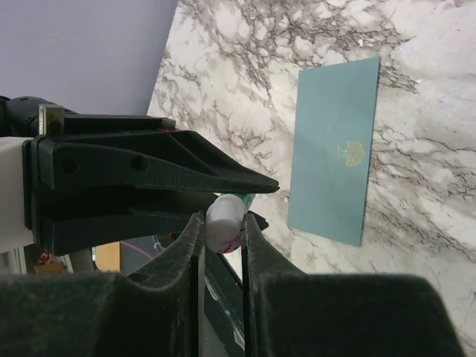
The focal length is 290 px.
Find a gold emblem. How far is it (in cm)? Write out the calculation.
Pixel: (354, 152)
Edges: (338, 153), (364, 153)
Apparent size = 364 - 338 = 26 px
True size ~ 3.2 cm
Depth = focal length * true size / apparent size = 290 * 3.2 / 26 = 35.7 cm
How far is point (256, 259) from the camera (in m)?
0.085
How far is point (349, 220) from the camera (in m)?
0.354
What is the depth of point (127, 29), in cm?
65.5
